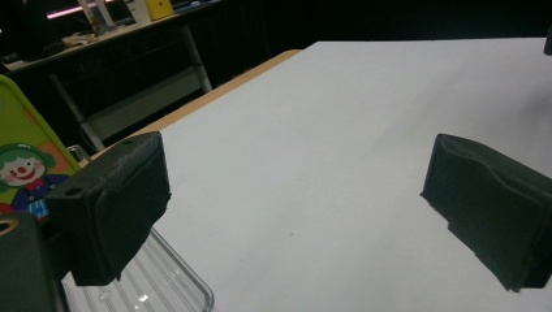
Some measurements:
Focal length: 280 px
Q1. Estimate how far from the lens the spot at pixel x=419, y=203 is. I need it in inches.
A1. 8.7

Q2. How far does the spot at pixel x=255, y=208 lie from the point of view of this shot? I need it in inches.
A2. 10.1

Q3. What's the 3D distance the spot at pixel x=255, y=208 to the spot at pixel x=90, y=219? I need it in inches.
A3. 7.9

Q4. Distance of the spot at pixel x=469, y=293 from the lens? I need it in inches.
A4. 6.4

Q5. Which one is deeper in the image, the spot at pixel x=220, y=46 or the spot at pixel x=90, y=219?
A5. spot at pixel x=220, y=46

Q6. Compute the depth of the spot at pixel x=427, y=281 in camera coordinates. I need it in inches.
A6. 6.8

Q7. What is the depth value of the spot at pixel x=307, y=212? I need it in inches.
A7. 9.4

